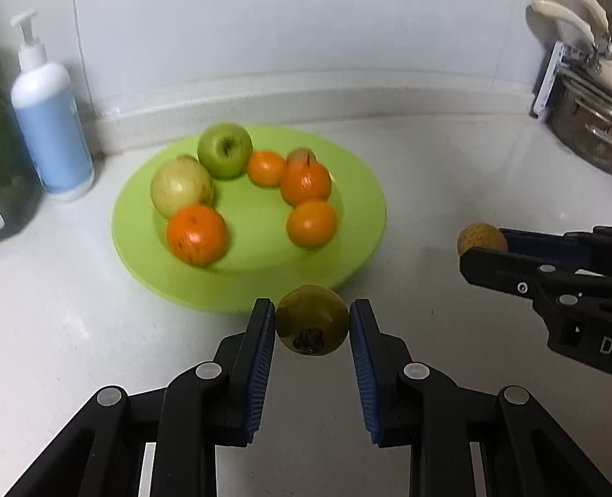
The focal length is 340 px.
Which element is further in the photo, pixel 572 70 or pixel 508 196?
pixel 572 70

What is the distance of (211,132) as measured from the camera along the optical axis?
0.873ft

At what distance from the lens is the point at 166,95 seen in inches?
12.50

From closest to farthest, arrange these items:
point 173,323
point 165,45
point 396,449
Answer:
1. point 396,449
2. point 173,323
3. point 165,45

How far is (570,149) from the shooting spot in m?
0.438

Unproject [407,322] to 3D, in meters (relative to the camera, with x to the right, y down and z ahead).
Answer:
(0.067, 0.050, 0.212)

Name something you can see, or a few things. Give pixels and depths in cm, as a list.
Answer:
- small yellow-green fruit (312, 317): 11.6 cm
- lime-green plate (360, 185): 28.0 cm
- white-and-blue pump bottle (51, 125): 20.9 cm
- rack (550, 78): 42.8 cm

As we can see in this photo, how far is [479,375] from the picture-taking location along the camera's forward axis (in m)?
0.184

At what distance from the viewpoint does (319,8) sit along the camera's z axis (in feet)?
0.982

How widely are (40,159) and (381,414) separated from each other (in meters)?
0.320

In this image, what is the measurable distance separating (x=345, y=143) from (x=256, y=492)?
13.31 inches

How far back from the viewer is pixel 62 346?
0.176 metres

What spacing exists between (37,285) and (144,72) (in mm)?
236

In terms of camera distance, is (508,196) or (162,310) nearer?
(162,310)

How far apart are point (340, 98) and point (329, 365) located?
0.319 metres

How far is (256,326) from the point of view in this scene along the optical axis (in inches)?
4.05

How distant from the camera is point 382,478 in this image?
0.144 metres

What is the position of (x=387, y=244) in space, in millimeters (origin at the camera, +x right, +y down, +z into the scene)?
(65, -3, 260)
